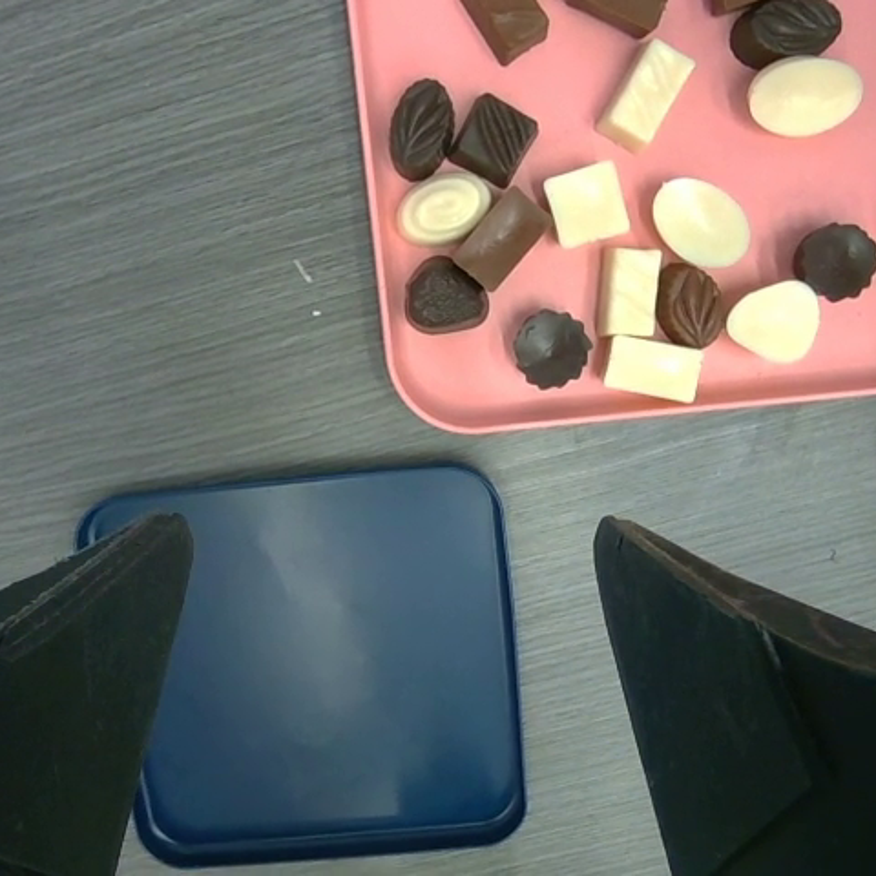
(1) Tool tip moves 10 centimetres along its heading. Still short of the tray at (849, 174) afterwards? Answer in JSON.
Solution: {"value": true}
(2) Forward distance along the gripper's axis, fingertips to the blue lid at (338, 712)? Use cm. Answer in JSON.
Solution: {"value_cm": 3.4}
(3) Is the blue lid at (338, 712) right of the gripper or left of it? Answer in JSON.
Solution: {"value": "left"}
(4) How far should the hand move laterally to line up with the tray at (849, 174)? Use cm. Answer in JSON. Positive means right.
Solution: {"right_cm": 17.8}
